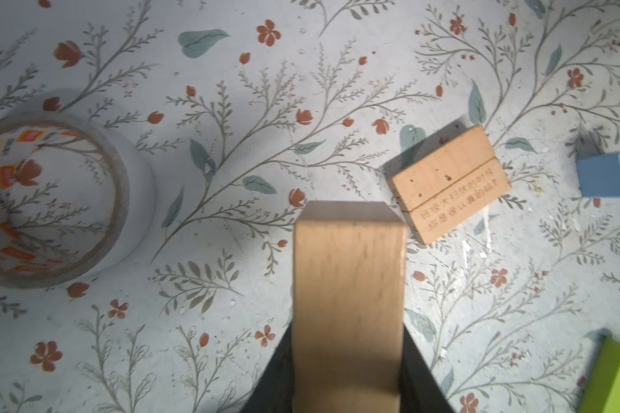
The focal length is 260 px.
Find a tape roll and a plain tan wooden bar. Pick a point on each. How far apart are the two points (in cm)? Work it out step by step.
Tape roll: pixel (68, 185), depth ~ 16.2 cm
Plain tan wooden bar: pixel (350, 237), depth ~ 6.6 cm
Difference in the image plane ~ 17.7 cm
Depth difference = 16.2 - 6.6 = 9.6 cm
Straight-line distance = sqrt(difference in the image plane**2 + depth difference**2) = sqrt(17.7**2 + 9.6**2) = 20.1 cm
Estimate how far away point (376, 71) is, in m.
0.190
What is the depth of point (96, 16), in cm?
16.9
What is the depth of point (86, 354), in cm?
15.9
